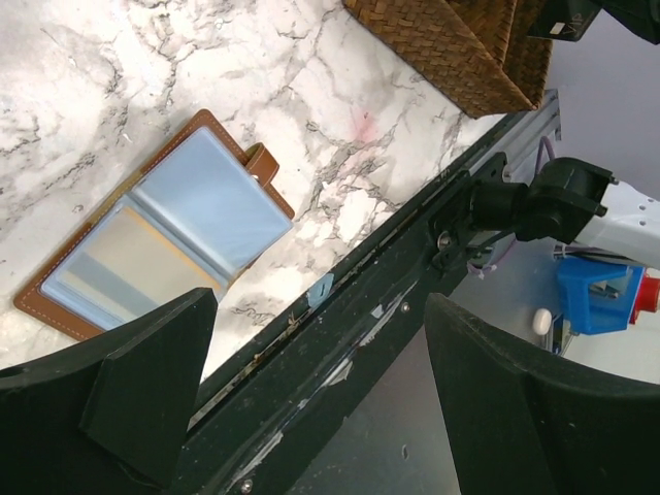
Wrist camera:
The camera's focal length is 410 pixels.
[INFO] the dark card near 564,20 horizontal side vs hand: right
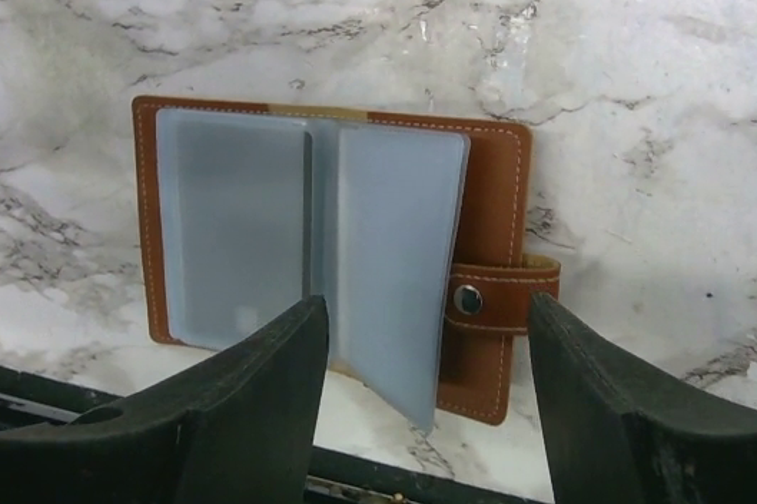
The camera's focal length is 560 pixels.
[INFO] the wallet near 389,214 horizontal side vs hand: left
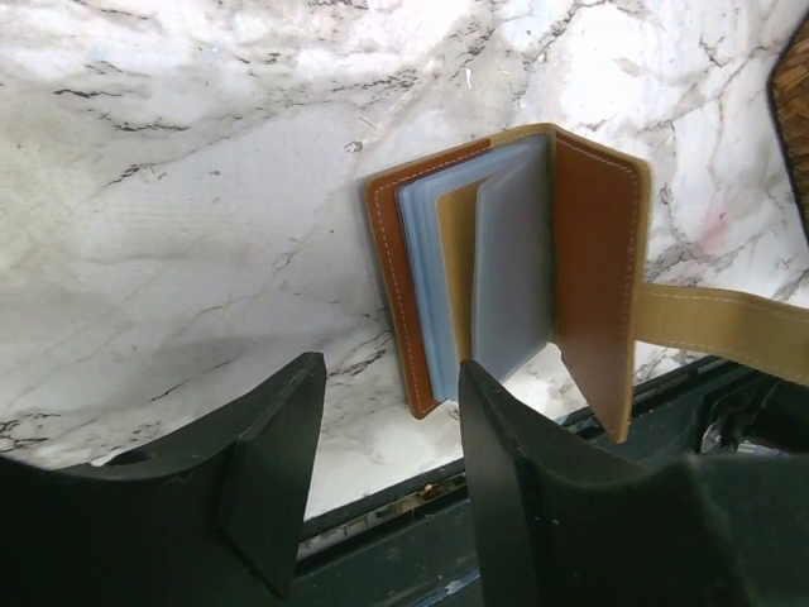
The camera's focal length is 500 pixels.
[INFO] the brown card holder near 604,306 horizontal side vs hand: right
